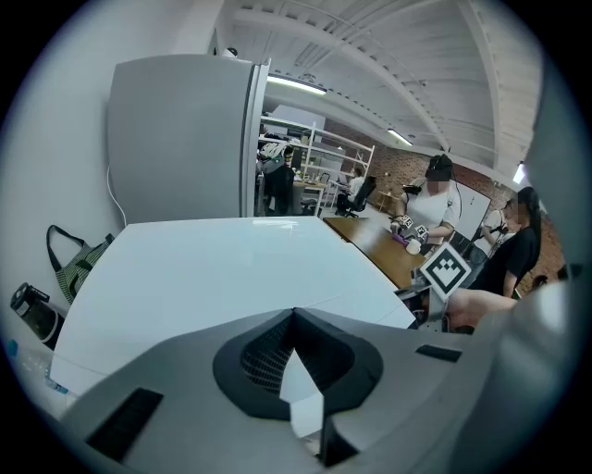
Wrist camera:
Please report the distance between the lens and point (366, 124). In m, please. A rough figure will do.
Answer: 3.3m.
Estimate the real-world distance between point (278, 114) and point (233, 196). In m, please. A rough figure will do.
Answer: 3.8m.
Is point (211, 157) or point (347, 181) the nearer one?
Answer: Point (211, 157).
